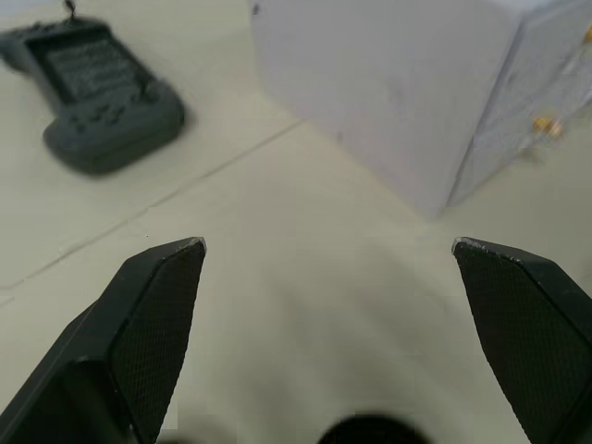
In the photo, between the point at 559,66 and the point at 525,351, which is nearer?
the point at 525,351

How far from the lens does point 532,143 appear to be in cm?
24.8

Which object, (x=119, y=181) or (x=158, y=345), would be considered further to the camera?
(x=119, y=181)

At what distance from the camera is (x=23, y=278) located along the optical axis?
0.211 metres

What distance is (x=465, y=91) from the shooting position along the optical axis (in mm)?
157

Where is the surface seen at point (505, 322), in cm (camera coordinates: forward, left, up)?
(7.7, -4.6, -2.2)

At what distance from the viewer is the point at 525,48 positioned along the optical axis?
0.474 ft

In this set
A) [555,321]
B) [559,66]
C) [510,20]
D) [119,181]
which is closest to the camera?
[555,321]

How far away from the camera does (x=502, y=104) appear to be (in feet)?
0.551

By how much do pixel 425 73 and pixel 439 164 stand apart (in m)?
0.049

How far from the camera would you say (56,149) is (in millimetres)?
241

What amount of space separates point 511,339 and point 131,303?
0.247 feet

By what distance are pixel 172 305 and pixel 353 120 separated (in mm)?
188

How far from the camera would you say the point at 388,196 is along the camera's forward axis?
0.238 metres

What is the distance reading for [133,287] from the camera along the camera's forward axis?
0.218 feet

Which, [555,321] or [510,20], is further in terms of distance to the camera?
[510,20]

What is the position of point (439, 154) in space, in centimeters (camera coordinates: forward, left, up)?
(18.9, -7.7, 3.3)

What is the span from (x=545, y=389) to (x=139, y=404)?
7.2 cm

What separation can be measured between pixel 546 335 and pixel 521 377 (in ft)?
0.041

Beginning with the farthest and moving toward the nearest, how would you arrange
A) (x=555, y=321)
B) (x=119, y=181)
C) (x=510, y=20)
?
(x=119, y=181) → (x=510, y=20) → (x=555, y=321)

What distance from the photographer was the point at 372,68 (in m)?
0.195

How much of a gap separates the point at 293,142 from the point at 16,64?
0.263 metres

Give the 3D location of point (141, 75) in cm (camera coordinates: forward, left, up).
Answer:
(29.6, 12.1, 11.6)
